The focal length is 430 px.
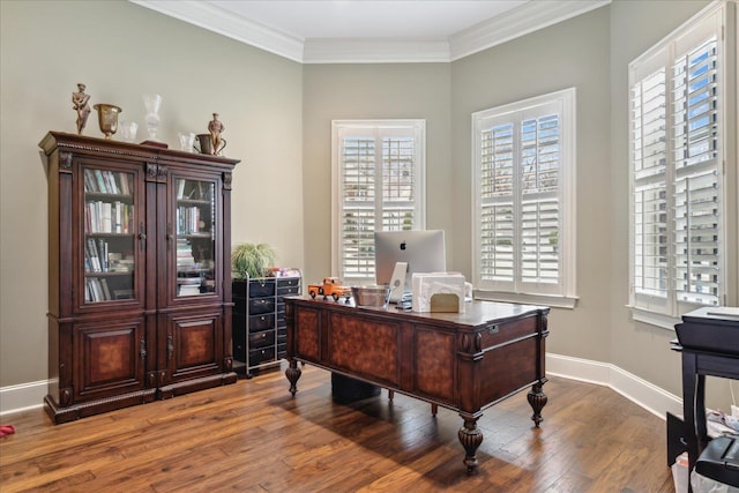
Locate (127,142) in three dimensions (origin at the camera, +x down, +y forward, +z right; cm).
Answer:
(-80, 335, -187)

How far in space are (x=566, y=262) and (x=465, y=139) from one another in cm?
172

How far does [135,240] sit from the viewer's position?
3400 mm

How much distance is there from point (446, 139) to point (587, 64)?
1.55 meters

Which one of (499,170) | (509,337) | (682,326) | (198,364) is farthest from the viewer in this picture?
(499,170)

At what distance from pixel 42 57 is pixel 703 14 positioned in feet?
15.1

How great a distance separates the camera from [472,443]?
2295mm

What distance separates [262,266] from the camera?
4266 mm

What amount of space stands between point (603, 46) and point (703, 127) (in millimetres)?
1518

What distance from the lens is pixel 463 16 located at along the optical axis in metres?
4.43

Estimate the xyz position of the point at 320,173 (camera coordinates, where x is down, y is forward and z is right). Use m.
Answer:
(-0.85, 5.07, -0.57)

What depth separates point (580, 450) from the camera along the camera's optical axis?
2.55m

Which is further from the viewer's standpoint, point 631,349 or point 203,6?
point 203,6

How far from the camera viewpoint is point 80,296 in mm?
3119

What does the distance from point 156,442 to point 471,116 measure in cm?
413

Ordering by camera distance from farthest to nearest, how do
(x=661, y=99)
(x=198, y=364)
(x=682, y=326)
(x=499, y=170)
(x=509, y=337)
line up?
(x=499, y=170), (x=198, y=364), (x=661, y=99), (x=509, y=337), (x=682, y=326)

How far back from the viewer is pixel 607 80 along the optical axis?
3758 mm

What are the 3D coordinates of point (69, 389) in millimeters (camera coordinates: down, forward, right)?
(1004, 3041, -2101)

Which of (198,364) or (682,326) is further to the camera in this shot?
(198,364)

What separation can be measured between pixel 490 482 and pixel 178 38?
440 centimetres

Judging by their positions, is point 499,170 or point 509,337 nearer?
point 509,337

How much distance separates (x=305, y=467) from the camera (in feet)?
7.79

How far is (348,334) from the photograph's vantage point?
3016 mm
